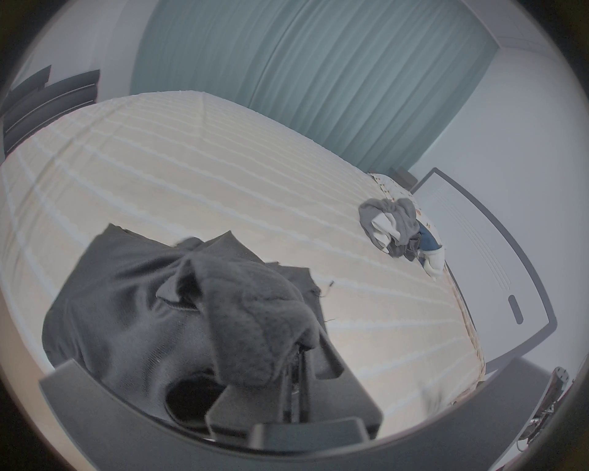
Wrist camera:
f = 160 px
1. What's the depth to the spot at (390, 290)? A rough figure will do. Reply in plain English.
The spot at (390, 290) sits about 13 inches away.
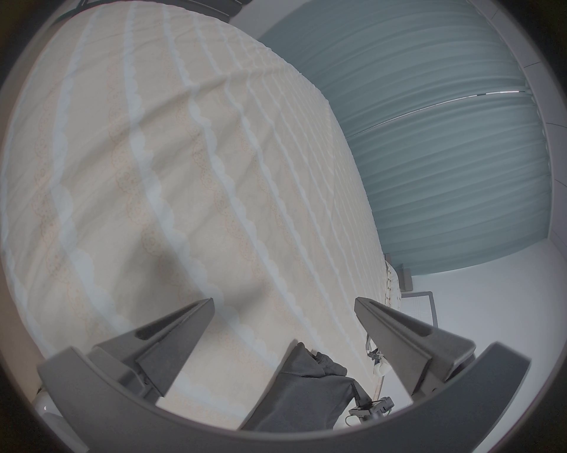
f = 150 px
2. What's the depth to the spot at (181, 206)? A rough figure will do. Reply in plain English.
The spot at (181, 206) sits about 5 inches away.
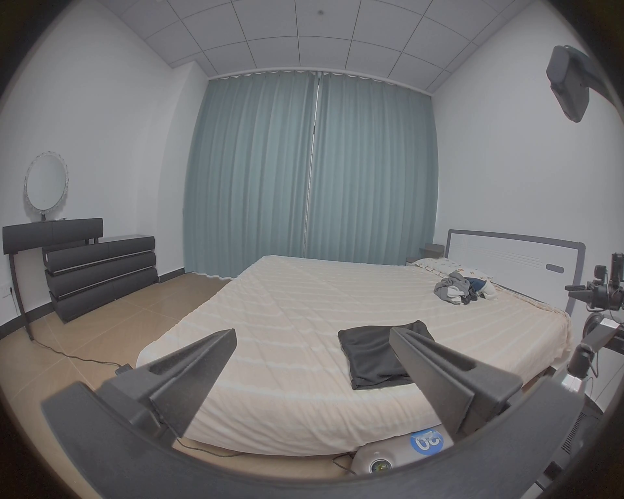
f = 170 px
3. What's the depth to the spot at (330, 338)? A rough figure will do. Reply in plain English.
The spot at (330, 338) sits about 19 inches away.
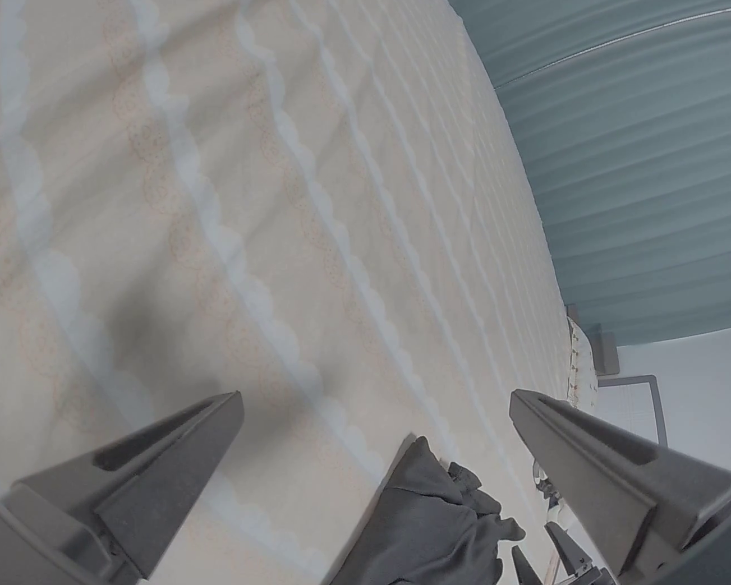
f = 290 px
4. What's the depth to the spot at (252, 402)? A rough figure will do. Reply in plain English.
The spot at (252, 402) sits about 6 inches away.
